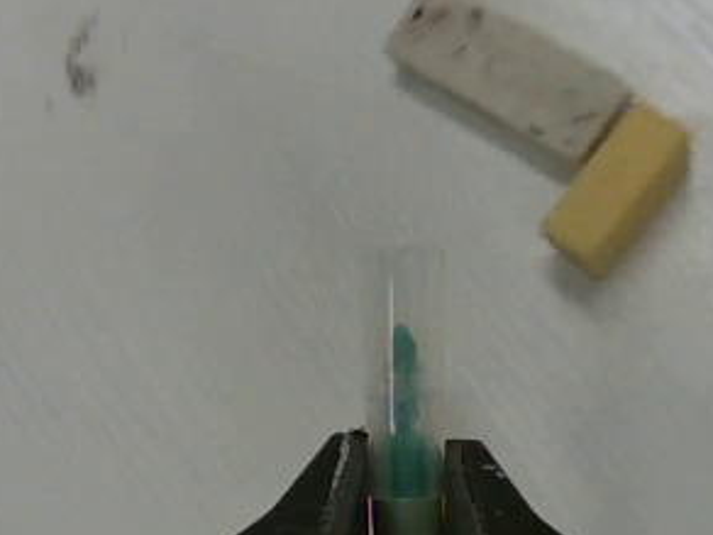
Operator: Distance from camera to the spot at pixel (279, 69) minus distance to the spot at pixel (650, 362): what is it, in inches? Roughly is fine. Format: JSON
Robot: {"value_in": 2}
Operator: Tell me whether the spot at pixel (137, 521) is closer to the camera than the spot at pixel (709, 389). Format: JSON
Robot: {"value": false}
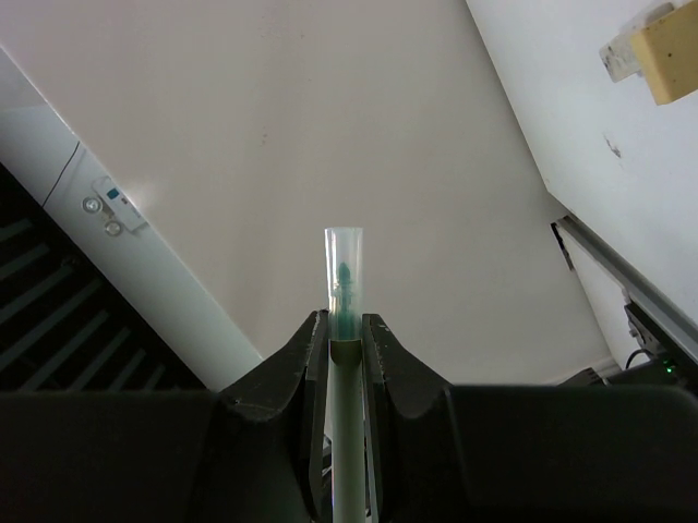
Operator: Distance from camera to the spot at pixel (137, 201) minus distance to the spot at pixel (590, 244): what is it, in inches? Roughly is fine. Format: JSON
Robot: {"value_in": 5}
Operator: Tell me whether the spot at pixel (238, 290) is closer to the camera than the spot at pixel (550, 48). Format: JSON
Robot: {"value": false}
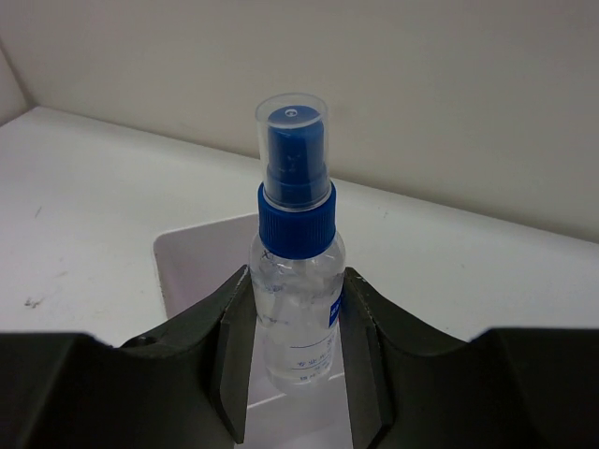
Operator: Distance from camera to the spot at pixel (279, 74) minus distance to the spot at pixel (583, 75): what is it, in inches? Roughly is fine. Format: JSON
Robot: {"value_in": 4}
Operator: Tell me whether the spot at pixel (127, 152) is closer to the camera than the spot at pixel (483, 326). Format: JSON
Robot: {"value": false}
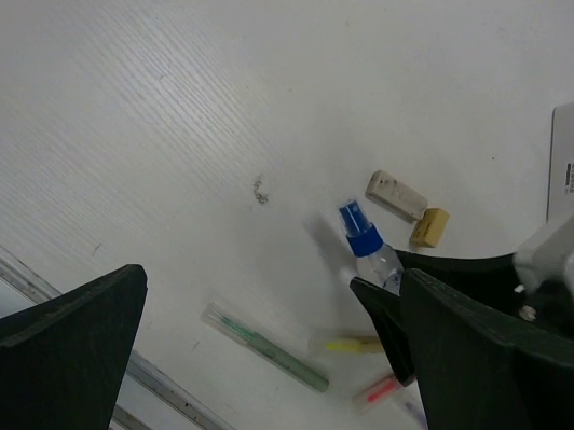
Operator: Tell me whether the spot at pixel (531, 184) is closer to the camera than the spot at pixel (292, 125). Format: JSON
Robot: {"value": false}
